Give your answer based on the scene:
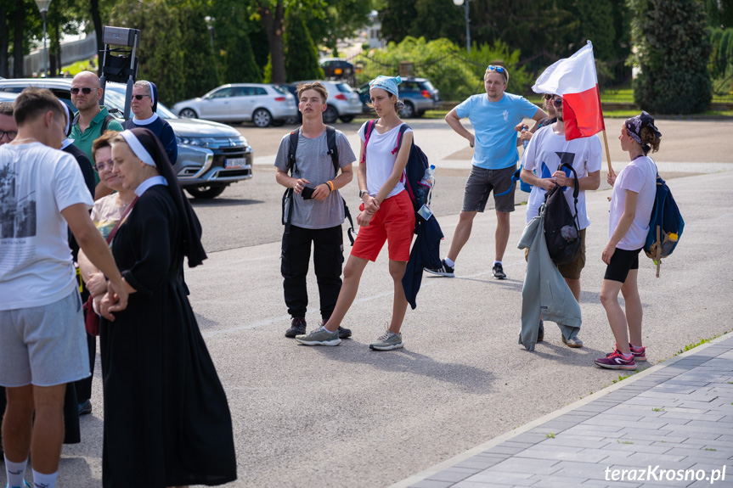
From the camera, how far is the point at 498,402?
11.2 metres

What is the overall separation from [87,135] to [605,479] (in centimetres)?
565

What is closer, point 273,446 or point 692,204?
point 273,446

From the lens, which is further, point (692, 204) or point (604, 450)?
point (692, 204)

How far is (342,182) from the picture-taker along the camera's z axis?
550 inches

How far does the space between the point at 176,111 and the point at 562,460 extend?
60.0 metres

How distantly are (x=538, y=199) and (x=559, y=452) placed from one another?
247 inches

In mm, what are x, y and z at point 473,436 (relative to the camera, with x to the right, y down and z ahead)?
(583, 1051, 10059)

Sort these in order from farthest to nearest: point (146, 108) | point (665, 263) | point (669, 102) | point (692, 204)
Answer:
point (669, 102)
point (692, 204)
point (665, 263)
point (146, 108)

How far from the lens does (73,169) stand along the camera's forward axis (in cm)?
764

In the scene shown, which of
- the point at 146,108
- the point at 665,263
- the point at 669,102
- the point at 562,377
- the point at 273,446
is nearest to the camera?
the point at 273,446

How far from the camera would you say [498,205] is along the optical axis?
18929mm

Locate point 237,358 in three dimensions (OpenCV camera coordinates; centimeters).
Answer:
(-92, 82, 1320)

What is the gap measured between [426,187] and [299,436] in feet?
13.2

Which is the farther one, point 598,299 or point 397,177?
point 598,299

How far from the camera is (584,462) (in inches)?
335

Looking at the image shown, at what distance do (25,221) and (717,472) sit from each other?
3199 mm

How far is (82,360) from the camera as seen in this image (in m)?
7.92

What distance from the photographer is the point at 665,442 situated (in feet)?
29.5

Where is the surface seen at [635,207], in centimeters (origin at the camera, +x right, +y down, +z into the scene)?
(176, -24, 1206)

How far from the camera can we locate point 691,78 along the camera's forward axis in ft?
245

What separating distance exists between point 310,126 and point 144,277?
6.50 meters

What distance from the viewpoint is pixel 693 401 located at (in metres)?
10.4
